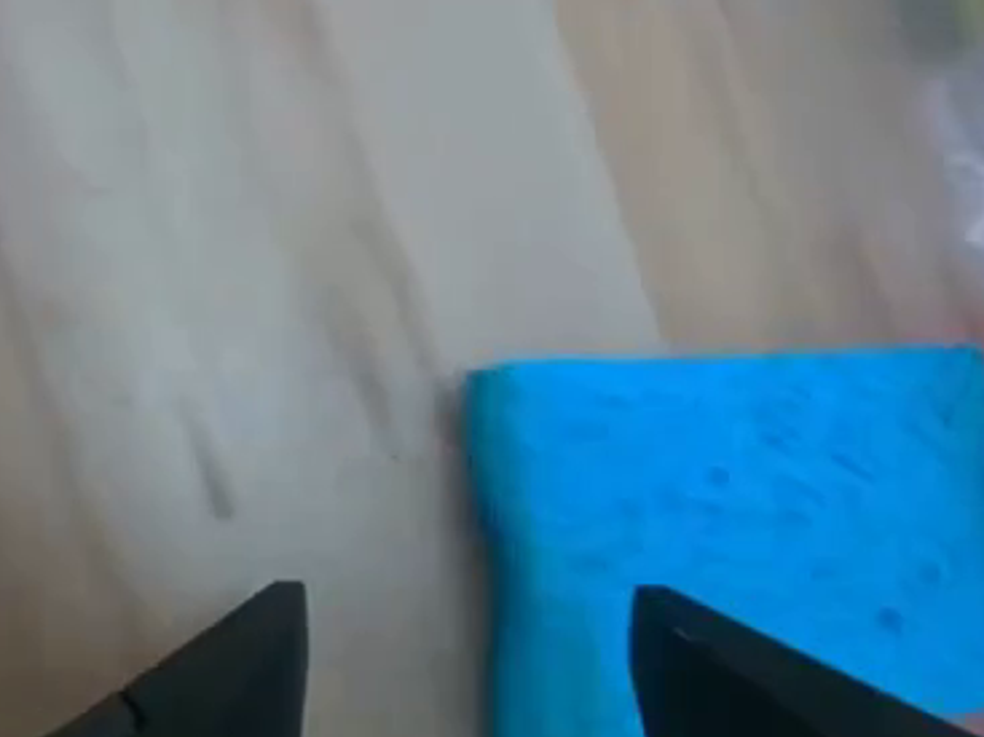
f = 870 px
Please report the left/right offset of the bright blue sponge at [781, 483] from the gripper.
right 0.052 meters
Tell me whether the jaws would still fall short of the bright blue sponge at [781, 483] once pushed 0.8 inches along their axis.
yes
